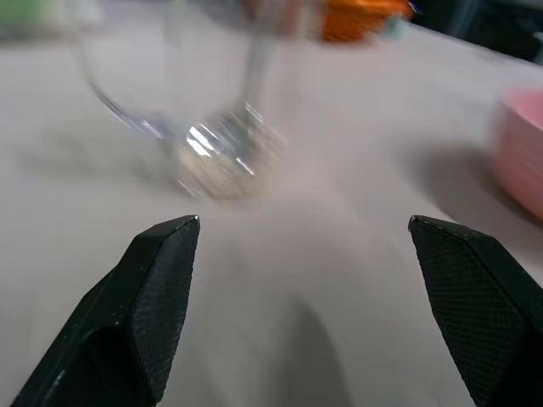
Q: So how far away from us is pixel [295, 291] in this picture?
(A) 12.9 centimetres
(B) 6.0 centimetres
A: A
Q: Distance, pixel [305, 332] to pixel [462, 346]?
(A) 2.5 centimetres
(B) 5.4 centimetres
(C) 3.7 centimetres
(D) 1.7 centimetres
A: B
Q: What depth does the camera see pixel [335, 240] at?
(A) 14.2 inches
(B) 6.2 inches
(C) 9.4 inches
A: B
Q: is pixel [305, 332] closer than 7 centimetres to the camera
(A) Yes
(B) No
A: B
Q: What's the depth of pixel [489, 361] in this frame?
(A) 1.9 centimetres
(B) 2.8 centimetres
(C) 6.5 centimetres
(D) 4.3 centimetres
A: C
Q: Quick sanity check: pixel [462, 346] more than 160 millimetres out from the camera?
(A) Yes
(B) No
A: B
